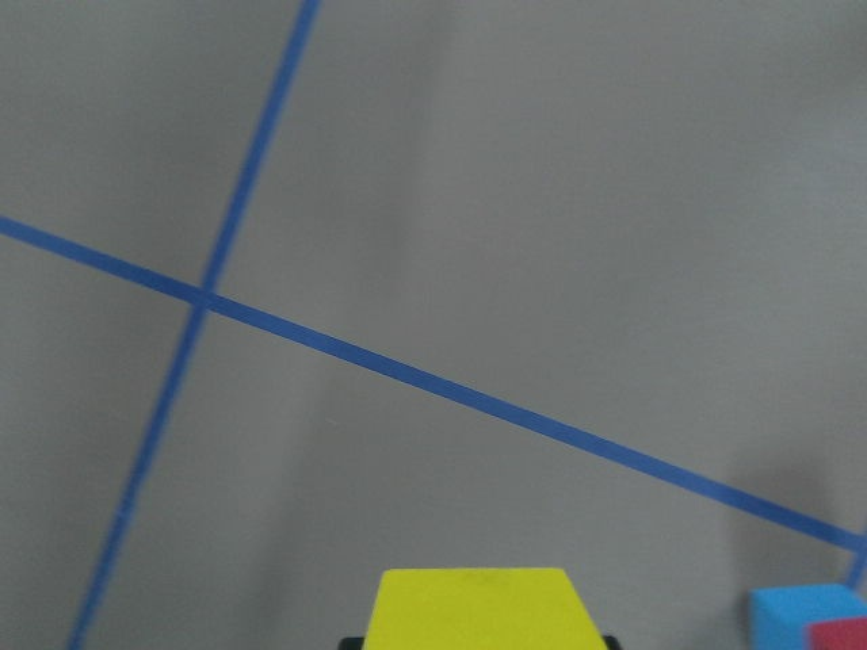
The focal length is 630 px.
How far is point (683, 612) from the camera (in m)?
0.355
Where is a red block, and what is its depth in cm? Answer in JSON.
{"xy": [854, 629], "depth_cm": 29.6}
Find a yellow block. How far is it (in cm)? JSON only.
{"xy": [428, 608], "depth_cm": 13.5}
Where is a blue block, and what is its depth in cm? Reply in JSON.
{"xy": [783, 610], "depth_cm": 32.6}
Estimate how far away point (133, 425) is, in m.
0.369
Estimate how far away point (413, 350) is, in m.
0.357
